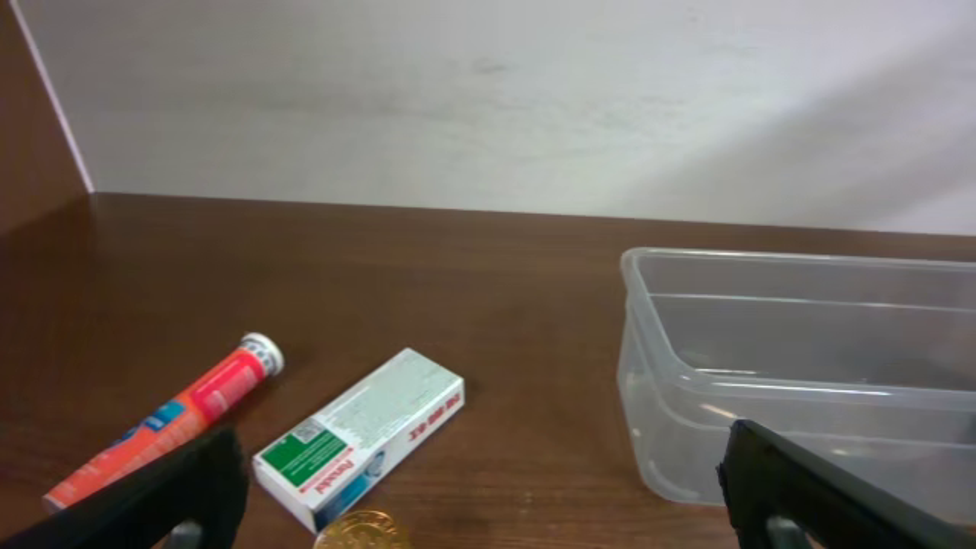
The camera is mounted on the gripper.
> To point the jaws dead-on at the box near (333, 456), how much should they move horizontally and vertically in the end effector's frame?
left: 85 mm, down: 134 mm
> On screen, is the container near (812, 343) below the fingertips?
no
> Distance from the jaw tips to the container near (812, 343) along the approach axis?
225 mm
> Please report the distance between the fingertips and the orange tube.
270 mm
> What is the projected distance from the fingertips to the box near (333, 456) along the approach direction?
126 mm
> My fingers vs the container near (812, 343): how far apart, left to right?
right: 232 mm
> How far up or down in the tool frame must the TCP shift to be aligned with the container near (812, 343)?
down: 127 mm
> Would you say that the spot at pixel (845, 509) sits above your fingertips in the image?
no
